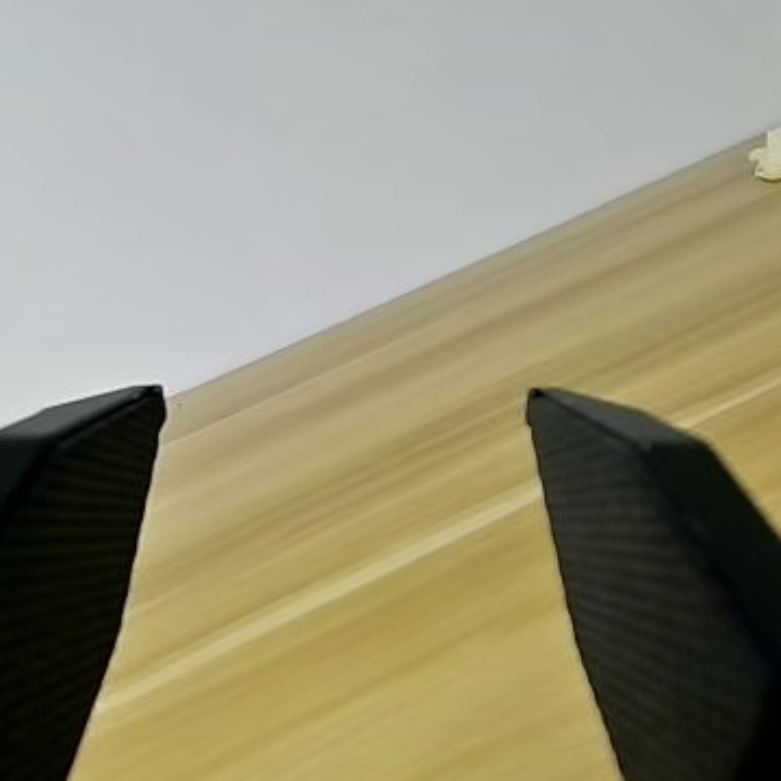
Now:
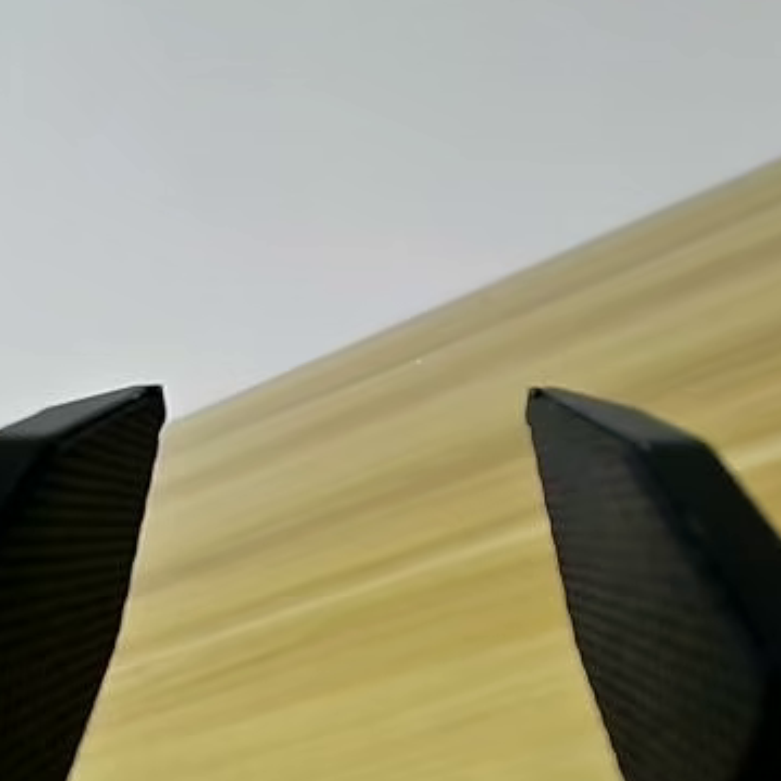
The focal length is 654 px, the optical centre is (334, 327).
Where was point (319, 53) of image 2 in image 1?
out of view
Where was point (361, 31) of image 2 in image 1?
out of view
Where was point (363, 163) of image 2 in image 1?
out of view
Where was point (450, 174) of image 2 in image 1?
[90, 312]
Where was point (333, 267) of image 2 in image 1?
out of view
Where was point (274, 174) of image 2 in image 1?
out of view
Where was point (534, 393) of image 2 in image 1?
on the gripper
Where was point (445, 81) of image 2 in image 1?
[81, 222]
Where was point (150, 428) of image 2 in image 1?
on the gripper
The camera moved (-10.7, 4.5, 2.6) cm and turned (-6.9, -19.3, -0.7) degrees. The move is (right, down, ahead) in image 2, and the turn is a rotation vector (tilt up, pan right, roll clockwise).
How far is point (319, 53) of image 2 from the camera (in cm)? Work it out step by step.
Same point in image 1: out of view, so can't triangulate
Estimated depth ≈ 52.0 cm
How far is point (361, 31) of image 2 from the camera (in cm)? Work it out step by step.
Same point in image 1: out of view, so can't triangulate
Estimated depth ≈ 51.2 cm
